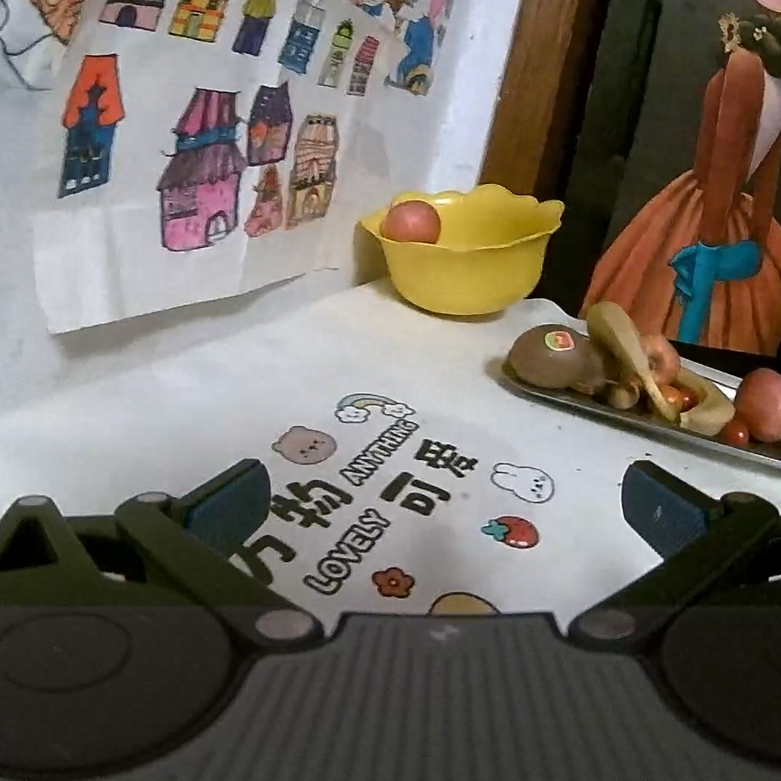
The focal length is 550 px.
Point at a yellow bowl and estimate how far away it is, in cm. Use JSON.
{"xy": [484, 263], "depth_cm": 52.5}
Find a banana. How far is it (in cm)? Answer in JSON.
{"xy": [710, 414], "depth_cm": 42.3}
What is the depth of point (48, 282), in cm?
24.1
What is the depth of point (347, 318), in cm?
51.3
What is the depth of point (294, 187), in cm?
44.3
